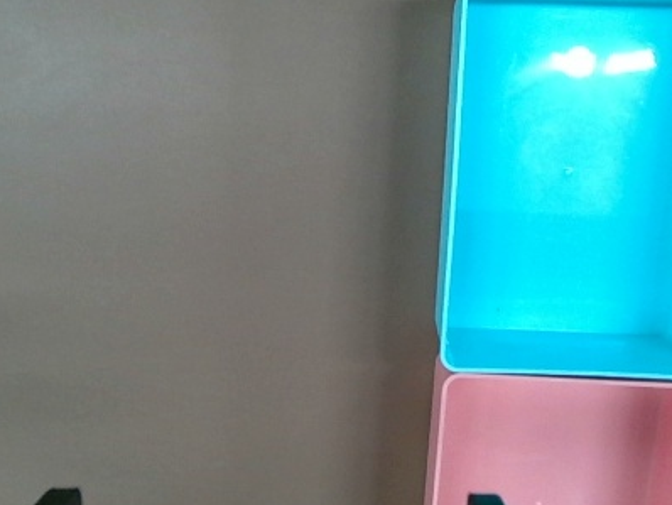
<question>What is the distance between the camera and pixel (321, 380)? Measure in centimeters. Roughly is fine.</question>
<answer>63 centimeters</answer>
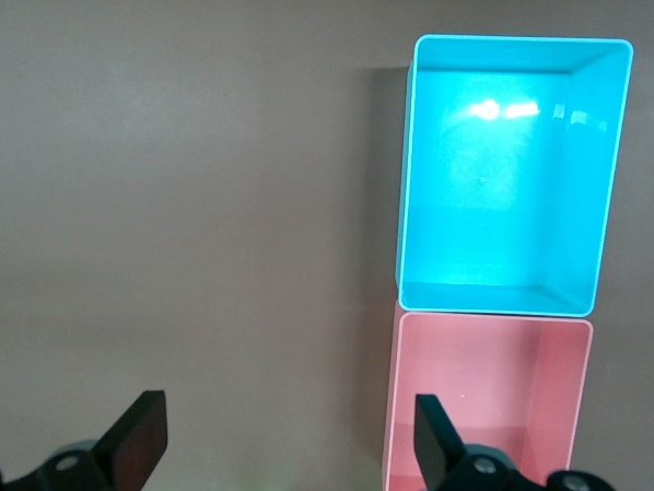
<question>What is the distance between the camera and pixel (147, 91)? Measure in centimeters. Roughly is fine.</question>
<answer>58 centimeters</answer>
